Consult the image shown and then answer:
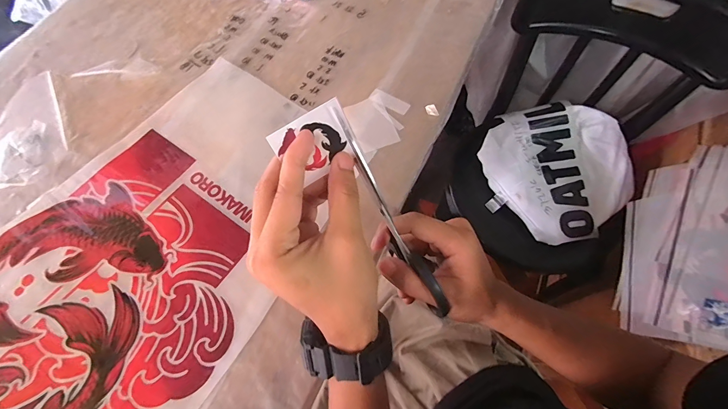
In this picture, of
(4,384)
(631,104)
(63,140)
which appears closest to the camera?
(4,384)

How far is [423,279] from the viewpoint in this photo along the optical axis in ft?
0.83

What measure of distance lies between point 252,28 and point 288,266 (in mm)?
396

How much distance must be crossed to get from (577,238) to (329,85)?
1.923 ft

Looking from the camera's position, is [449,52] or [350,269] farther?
[449,52]

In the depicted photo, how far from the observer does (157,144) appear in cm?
38.6

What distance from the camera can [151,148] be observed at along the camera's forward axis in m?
0.38

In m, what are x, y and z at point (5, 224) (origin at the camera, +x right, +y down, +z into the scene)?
(-0.372, 0.021, 0.349)

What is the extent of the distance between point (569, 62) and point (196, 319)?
837mm

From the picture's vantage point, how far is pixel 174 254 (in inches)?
13.25

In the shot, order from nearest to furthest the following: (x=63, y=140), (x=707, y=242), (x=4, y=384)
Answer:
(x=4, y=384) < (x=63, y=140) < (x=707, y=242)

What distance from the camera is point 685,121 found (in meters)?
0.69

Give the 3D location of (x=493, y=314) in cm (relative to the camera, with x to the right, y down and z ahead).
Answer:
(11.1, 9.5, 29.0)

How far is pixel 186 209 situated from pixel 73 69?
26.8cm

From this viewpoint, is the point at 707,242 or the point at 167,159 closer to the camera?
the point at 167,159

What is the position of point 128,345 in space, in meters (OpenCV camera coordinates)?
(-0.214, 0.128, 0.305)

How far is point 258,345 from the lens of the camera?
0.30m

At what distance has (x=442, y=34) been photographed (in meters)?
0.45

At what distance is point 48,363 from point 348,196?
315mm

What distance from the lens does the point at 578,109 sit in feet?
2.38

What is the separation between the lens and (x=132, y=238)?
1.126 feet

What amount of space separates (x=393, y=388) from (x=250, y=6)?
60.5 cm

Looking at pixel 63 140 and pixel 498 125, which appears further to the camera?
pixel 498 125
